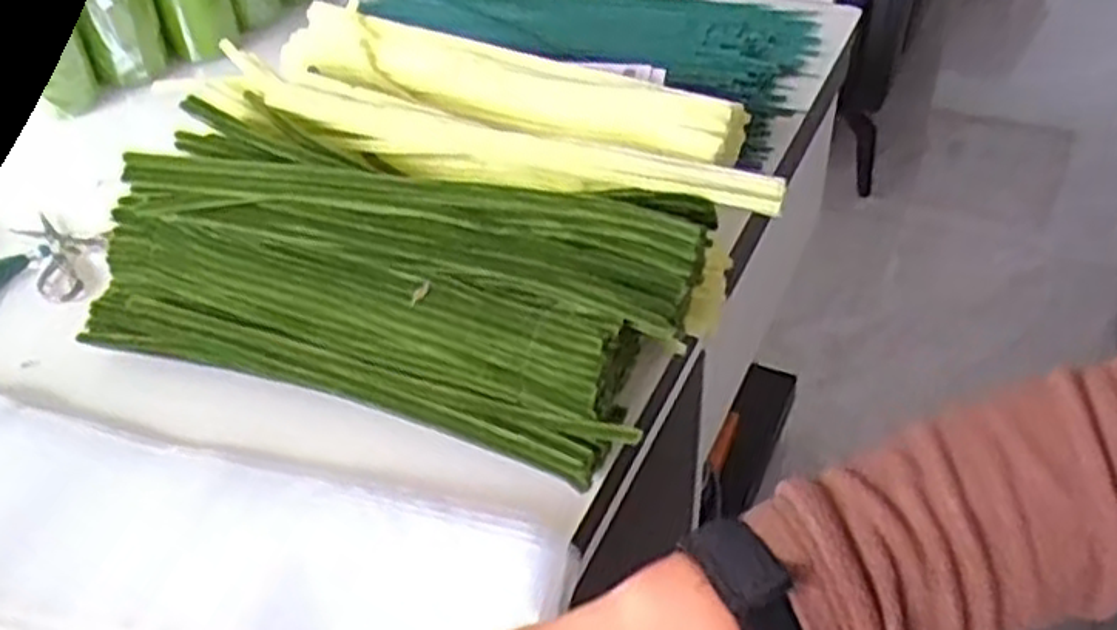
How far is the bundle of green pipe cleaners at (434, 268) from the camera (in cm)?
51.4
